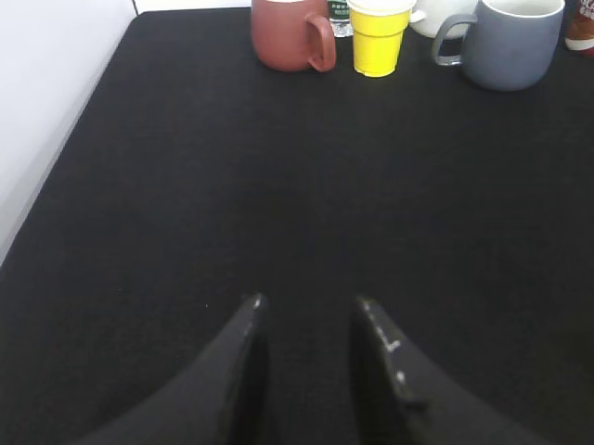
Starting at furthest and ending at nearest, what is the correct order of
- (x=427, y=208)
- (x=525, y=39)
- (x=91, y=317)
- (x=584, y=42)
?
(x=584, y=42), (x=525, y=39), (x=427, y=208), (x=91, y=317)

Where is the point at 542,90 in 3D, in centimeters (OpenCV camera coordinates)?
(25.3, -12.1, 47.6)

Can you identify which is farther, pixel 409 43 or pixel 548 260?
pixel 409 43

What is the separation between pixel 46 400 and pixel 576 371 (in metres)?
0.31

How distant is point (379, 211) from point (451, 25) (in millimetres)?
243

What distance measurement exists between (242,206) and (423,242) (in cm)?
14.4

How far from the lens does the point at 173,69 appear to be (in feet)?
1.72

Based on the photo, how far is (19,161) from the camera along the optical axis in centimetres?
42.9

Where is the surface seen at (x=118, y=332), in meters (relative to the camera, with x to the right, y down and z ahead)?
(-0.116, 0.081, 0.298)

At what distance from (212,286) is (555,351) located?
221 millimetres

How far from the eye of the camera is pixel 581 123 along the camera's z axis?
1.420 feet

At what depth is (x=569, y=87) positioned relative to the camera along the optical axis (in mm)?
478

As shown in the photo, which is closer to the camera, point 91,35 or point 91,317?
point 91,317

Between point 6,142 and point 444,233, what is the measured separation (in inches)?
15.16

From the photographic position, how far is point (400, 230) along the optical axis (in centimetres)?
34.8

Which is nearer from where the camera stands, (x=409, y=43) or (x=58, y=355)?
(x=58, y=355)

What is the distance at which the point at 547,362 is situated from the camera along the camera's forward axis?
0.27 metres

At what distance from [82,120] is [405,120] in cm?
32.1

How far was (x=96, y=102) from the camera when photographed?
18.97 inches

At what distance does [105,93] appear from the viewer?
0.49m

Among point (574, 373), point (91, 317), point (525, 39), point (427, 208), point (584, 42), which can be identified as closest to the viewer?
point (574, 373)

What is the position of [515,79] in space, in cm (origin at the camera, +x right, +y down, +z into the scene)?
(22.2, -13.0, 46.7)

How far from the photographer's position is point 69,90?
1.626ft
